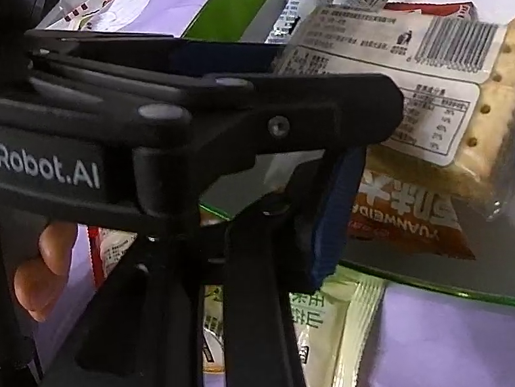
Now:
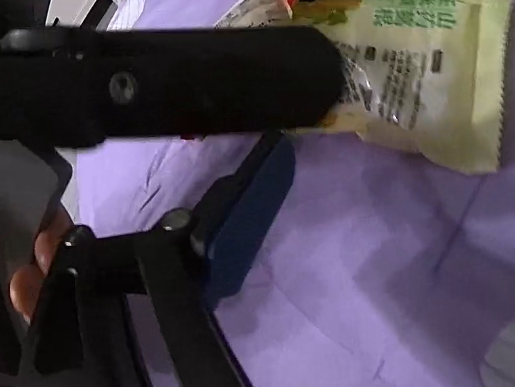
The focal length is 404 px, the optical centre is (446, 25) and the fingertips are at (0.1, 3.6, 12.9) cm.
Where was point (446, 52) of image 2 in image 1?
[312, 347]
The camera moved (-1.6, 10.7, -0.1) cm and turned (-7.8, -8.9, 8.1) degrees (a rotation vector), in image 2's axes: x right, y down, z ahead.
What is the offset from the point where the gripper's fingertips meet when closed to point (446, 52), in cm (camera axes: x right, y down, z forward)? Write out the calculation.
Match in image 1: (312, 347)
Lens distortion: too large to triangulate
Depth ≈ 13.9 cm
Right of the camera = (x - centre x) * depth / focal length = (446 - 446) * 13.9 / 404 = 0.0 cm
Down from the camera = (y - centre y) * depth / focal length = (52 - 25) * 13.9 / 404 = 0.9 cm
Offset = (right, down, depth) - fingertips = (0.0, 0.9, 13.9) - (0.1, 3.6, 12.9) = (-0.1, -2.7, 1.0) cm
Is that point where the fingertips would close? no
